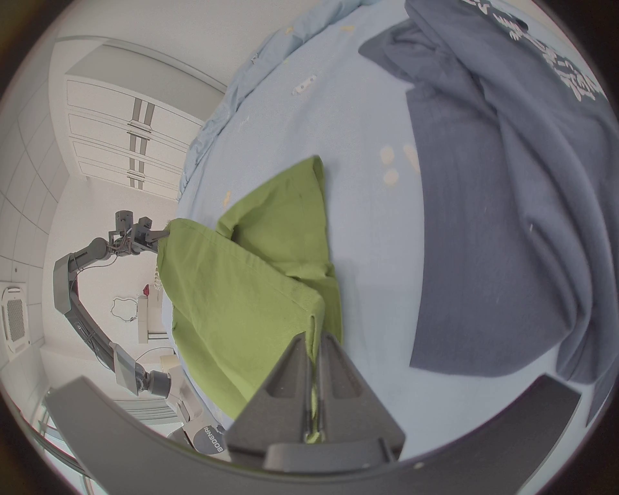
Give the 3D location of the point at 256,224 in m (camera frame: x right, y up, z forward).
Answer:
(-0.053, 0.024, 0.167)

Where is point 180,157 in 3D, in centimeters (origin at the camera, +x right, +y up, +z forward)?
(-126.2, 89.5, 126.8)

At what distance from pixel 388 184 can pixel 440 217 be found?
0.131 ft

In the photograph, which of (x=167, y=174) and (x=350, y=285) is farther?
(x=167, y=174)

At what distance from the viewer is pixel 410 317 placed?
0.078 m

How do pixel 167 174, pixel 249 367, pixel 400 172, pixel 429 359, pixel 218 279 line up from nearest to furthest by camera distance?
pixel 429 359
pixel 400 172
pixel 249 367
pixel 218 279
pixel 167 174

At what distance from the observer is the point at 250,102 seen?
0.384m

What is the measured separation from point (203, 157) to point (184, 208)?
0.274m

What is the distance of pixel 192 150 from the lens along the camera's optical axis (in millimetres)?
737

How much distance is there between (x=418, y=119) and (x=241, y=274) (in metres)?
0.202

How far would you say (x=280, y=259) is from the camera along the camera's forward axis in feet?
0.458

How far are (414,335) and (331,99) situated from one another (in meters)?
0.235

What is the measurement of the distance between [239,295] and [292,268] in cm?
7.5

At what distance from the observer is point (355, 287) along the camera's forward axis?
0.337 ft

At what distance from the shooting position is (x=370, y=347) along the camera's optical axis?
0.088m

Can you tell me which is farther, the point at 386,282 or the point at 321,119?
the point at 321,119

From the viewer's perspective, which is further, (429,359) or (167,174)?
(167,174)

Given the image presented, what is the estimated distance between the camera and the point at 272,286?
0.131 m

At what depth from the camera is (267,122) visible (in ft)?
0.821

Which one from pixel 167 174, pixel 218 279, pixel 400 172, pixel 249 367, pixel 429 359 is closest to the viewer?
pixel 429 359

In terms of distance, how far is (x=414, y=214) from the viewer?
86 millimetres

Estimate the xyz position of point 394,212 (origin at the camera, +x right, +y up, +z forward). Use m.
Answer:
(0.052, 0.022, 0.094)
